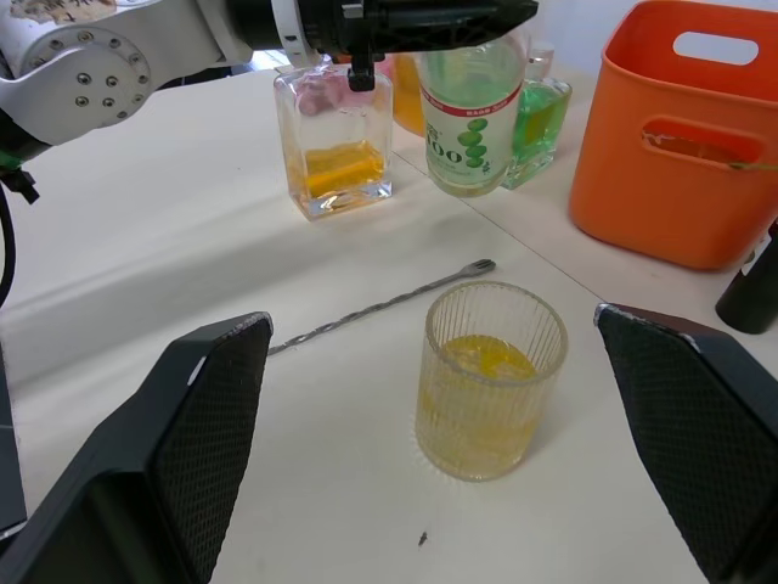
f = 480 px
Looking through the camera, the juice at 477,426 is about nine inches away.
